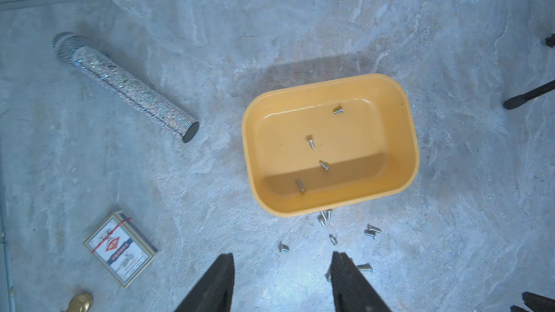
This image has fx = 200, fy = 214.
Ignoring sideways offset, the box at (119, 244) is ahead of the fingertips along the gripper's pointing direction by fourteen centimetres.
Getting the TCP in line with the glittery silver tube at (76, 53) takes twenty-nine centimetres left and six centimetres up.
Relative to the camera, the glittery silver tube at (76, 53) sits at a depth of twenty-eight centimetres.
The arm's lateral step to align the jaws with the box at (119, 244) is twenty-four centimetres left.
